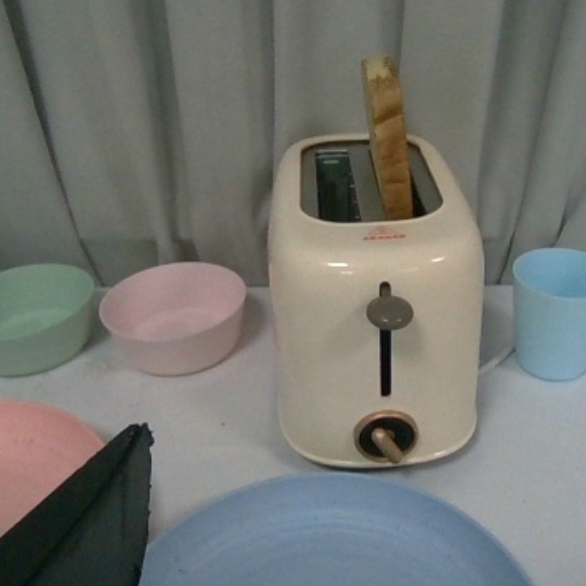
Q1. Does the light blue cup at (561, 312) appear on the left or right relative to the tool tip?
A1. right

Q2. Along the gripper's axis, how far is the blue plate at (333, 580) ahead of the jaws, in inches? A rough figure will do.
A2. 6 in

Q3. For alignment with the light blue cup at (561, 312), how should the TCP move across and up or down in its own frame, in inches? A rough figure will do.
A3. 6 in right, 7 in down

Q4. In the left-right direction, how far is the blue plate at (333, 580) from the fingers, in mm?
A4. 13 mm left

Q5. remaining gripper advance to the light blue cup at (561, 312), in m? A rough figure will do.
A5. 0.32 m

